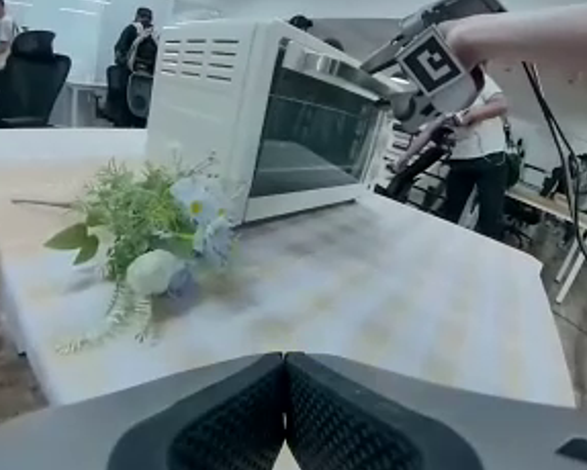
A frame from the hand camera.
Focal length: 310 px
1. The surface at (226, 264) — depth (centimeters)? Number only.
35.0
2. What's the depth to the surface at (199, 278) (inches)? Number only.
12.4
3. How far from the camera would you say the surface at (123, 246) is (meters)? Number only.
0.258
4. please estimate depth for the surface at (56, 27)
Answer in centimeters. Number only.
288.2
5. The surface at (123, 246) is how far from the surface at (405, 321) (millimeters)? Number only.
298
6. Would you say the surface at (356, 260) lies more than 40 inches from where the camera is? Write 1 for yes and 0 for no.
0
